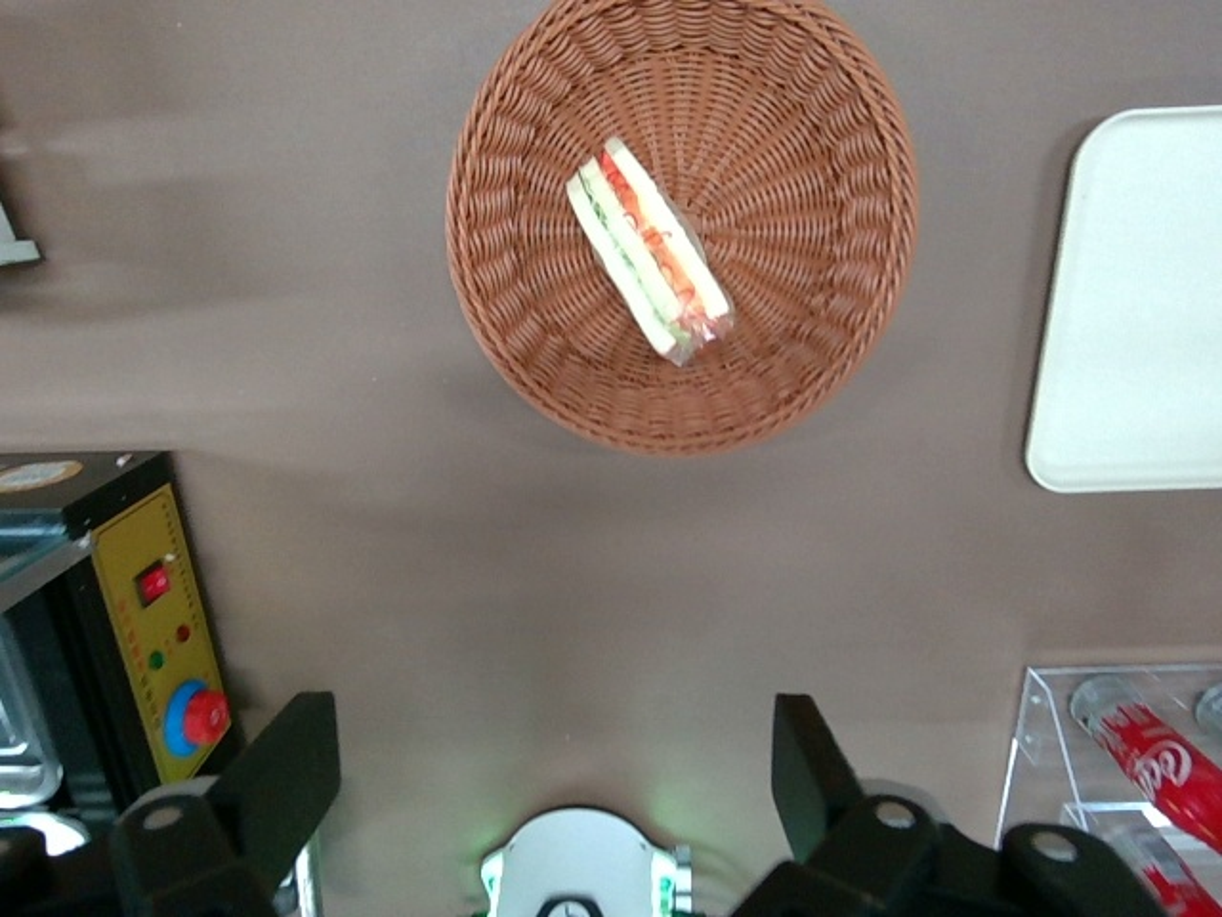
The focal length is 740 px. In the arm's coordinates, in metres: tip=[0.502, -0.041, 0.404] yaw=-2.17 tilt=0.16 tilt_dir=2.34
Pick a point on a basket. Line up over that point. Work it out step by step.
Basket: pixel (757, 109)
Where the gripper would land: (613, 367)
Gap right in the picture ≈ 0.095 m
Gap up in the picture ≈ 0.168 m
Picture right, in the arm's axes = (cos(yaw), sin(yaw)) = (cos(-2.17), sin(-2.17)) = (-0.564, -0.826)
Picture up, in the arm's axes = (-sin(yaw), cos(yaw)) = (0.826, -0.564)
Move = gap right × picture right + gap up × picture up = 0.095 × (-0.564, -0.826) + 0.168 × (0.826, -0.564) = (0.085, -0.173) m
Goal = tip + move = (0.502, -0.041) + (0.085, -0.173) = (0.587, -0.214) m
Distance to move = √(0.085² + (-0.173)²) = 0.193 m
Already lined up (within 0.02 m)? 0.193 ≥ 0.02, so no
